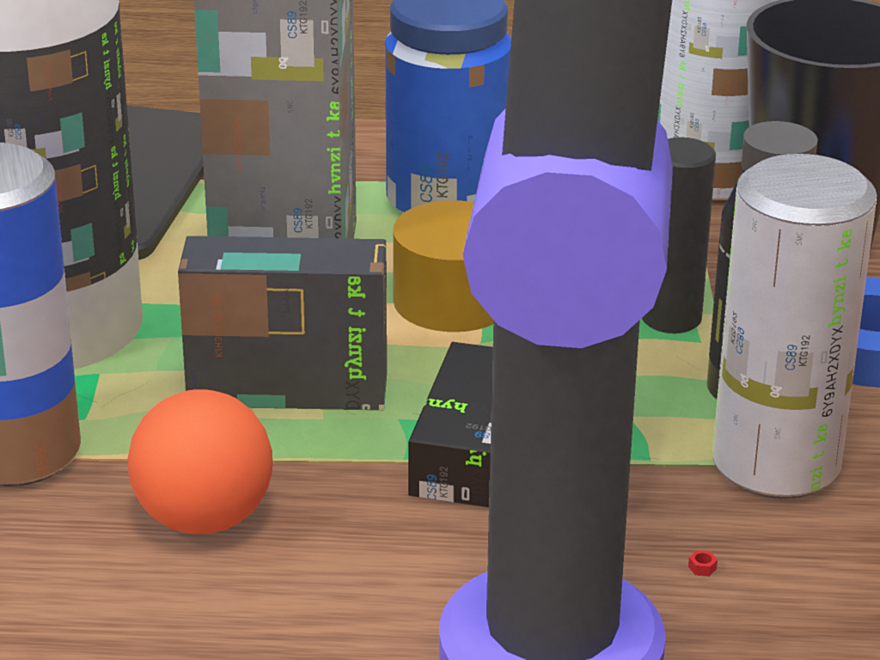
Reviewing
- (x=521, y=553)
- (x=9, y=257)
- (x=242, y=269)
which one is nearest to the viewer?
(x=521, y=553)

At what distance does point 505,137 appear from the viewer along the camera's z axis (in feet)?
2.12

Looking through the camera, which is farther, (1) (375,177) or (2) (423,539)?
(1) (375,177)

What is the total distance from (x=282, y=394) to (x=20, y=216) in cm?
15.8

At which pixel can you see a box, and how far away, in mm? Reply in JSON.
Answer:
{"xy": [285, 320], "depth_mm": 899}

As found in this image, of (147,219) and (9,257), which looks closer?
(9,257)

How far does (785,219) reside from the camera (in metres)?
0.80

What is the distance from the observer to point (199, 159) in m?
1.10

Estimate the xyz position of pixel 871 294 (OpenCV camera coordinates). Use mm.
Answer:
(196, -16, 974)

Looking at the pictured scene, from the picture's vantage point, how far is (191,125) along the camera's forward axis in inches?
44.71

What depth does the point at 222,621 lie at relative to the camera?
0.80 meters

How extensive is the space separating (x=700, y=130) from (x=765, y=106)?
0.07 metres

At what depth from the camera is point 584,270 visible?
637 millimetres

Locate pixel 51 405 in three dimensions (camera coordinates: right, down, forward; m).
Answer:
(-0.156, 0.030, 0.859)

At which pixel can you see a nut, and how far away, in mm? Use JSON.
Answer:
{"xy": [702, 563], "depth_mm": 836}

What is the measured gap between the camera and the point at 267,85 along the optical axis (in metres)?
0.93

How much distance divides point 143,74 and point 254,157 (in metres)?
2.02

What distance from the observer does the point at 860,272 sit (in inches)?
32.34
